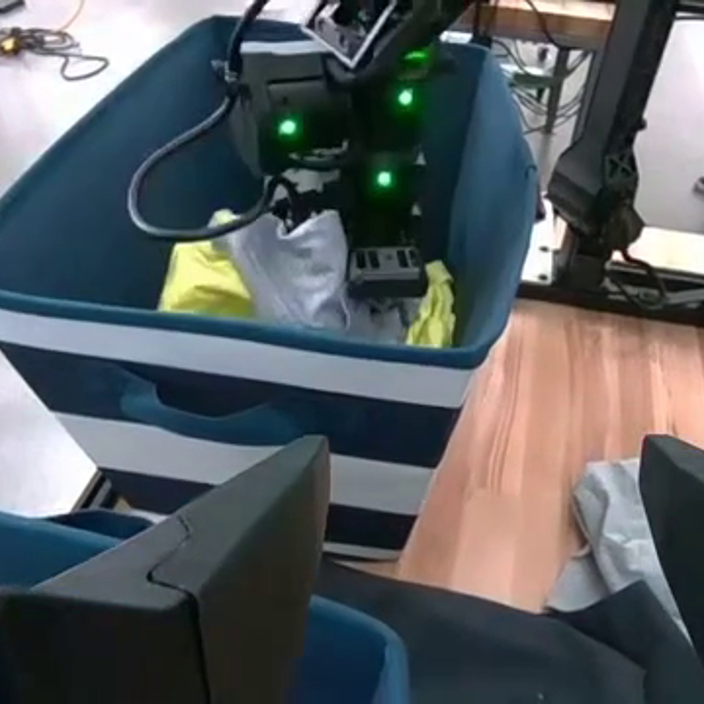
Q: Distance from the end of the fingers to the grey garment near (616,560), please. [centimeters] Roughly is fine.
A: 43 centimeters.
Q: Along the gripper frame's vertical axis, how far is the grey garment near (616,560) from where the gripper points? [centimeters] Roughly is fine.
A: Down 26 centimeters.
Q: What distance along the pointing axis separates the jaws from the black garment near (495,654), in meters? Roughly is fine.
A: 0.21 meters.
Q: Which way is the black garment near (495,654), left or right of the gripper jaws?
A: Right.
